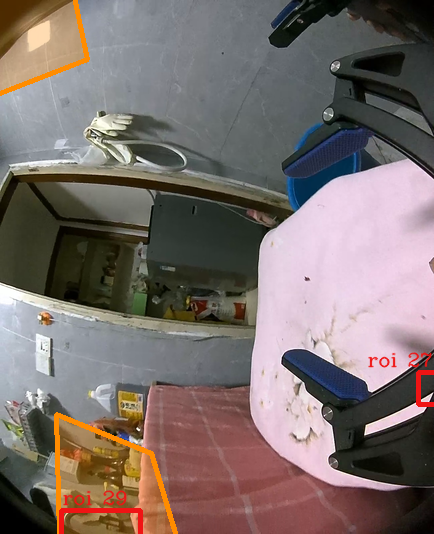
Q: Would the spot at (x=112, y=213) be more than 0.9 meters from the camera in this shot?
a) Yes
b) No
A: a
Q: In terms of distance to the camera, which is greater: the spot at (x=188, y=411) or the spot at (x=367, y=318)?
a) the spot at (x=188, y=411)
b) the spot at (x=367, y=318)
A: a
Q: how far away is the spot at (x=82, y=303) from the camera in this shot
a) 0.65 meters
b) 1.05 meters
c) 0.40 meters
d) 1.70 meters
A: d
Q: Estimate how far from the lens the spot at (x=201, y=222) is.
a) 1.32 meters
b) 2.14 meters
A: a
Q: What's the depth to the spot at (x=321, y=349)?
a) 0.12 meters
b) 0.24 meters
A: b
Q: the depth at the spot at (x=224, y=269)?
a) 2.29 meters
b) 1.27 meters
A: b
